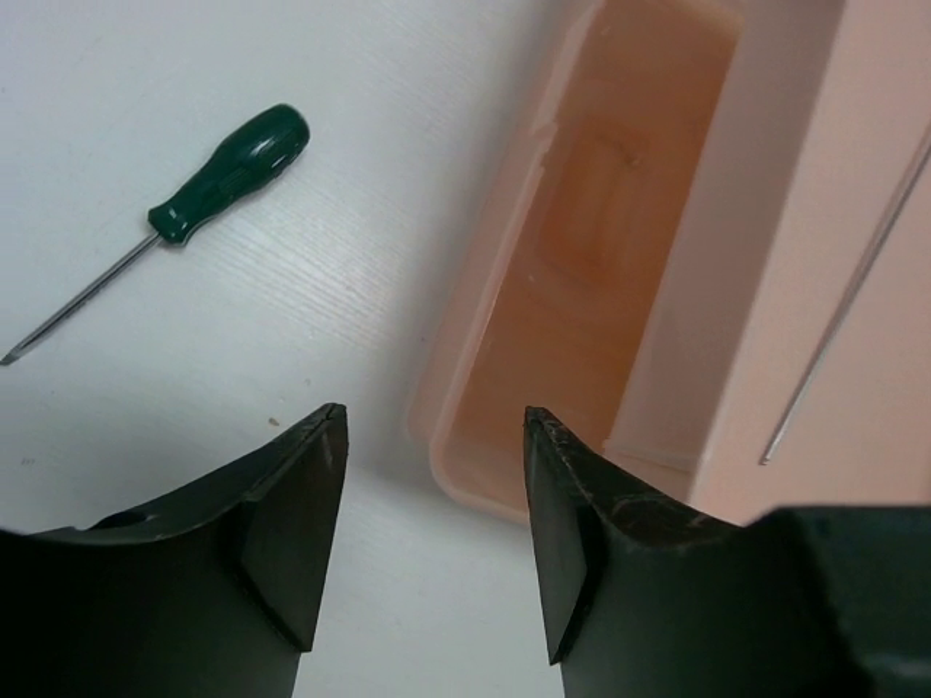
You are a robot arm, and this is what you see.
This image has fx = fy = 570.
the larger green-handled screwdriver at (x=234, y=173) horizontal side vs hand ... Left.
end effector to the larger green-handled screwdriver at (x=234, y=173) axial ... 180 millimeters.
